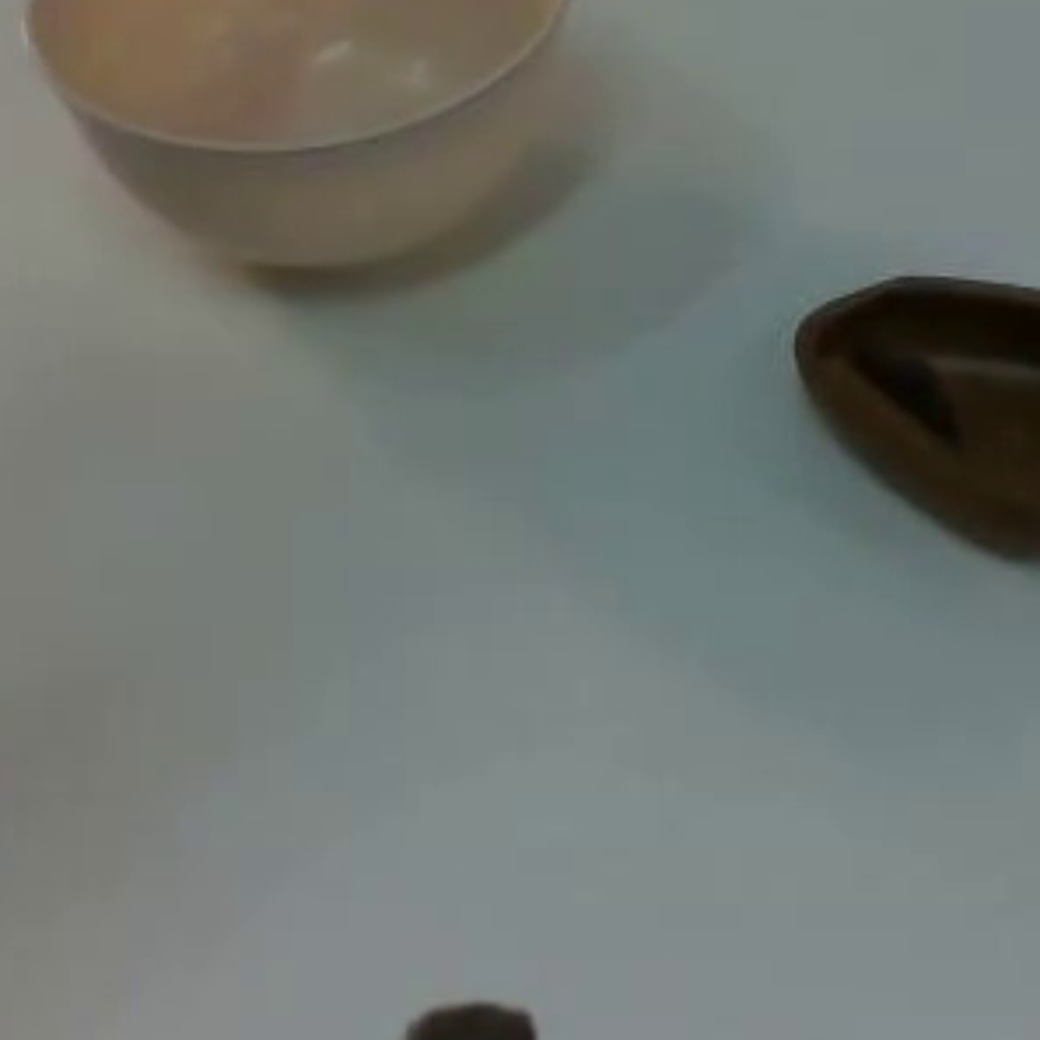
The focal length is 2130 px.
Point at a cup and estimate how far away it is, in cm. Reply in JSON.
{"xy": [989, 404], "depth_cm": 53.2}
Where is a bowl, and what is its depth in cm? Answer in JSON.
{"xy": [299, 22], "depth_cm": 63.3}
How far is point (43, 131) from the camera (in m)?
0.64
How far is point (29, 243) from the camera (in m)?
0.61
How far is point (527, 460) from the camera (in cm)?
54.2
